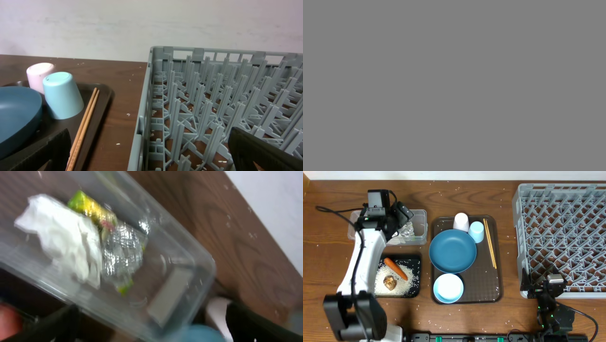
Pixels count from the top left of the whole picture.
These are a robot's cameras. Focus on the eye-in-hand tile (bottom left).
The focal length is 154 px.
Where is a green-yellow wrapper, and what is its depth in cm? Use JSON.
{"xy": [93, 209], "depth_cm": 21.0}
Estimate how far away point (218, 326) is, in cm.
28.4
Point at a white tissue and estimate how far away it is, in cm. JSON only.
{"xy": [61, 237], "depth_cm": 19.7}
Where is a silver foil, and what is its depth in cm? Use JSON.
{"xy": [123, 249], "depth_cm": 23.7}
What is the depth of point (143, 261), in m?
0.267
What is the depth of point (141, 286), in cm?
26.6
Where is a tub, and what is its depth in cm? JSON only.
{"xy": [189, 261], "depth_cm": 21.8}
